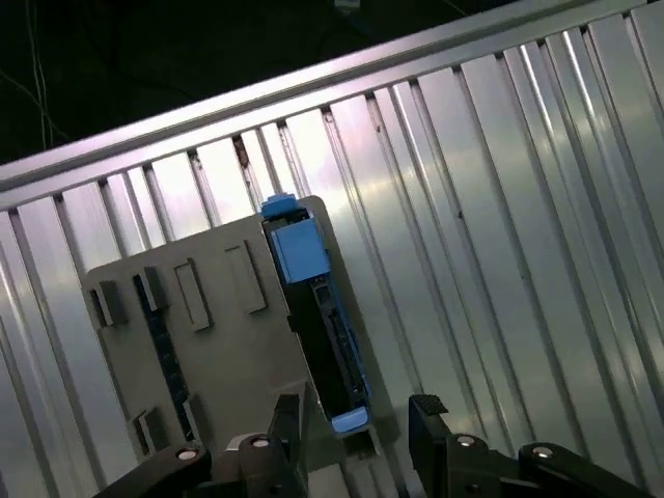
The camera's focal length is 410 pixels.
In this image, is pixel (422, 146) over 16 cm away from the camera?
Yes
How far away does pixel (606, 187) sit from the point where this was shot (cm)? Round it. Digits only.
36
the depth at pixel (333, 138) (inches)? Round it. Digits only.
14
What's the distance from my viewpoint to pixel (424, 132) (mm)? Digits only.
358
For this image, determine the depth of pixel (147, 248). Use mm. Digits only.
348
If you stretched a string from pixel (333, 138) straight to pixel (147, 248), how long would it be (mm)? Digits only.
185
